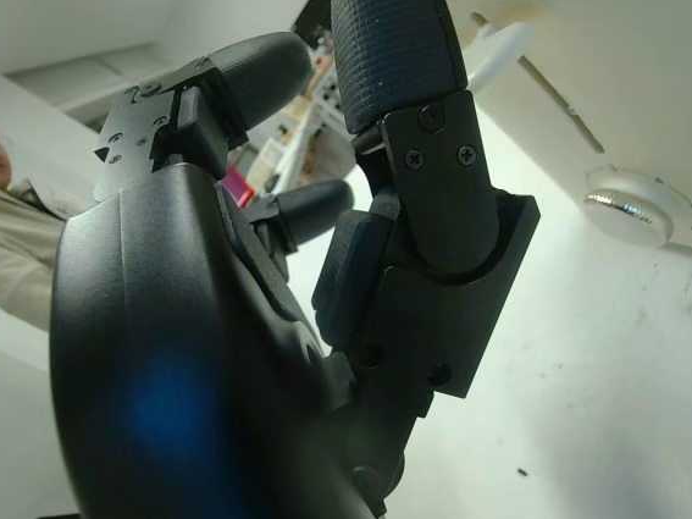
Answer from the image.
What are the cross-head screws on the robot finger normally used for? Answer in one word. Fastening
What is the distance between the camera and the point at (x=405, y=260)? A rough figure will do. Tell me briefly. Estimated at 7 cm.
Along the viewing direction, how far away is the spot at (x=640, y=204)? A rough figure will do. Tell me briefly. I'd say 13 cm.
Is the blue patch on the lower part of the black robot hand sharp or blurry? Blurry
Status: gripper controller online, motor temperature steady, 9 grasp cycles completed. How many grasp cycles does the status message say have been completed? The status message says 9 grasp cycles have been completed.
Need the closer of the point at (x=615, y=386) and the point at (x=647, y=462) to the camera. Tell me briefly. The nearer one is the point at (x=647, y=462).
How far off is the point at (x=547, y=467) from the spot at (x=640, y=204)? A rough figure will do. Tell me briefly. Roughly 11 cm in a straight line.
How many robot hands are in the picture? One robot hand
